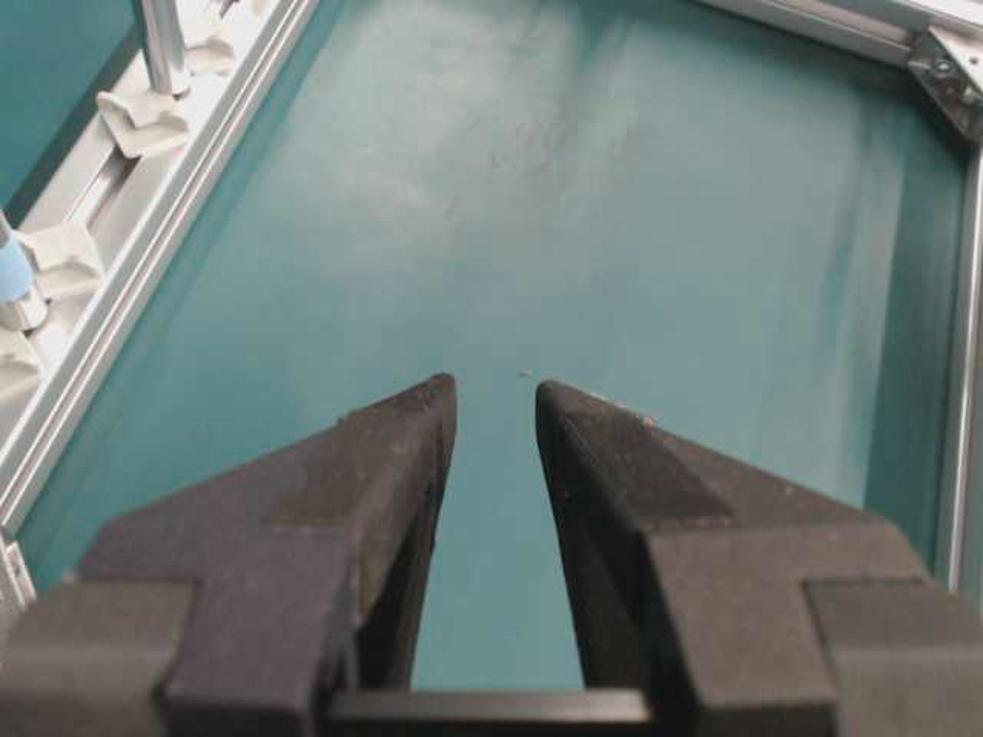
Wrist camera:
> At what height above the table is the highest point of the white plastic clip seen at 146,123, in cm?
3.5 centimeters.
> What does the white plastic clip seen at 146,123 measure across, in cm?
2.0 centimeters.
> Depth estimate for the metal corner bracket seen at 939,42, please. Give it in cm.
34.6 centimeters.
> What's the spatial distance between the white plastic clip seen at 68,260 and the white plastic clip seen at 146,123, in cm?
4.7 centimeters.
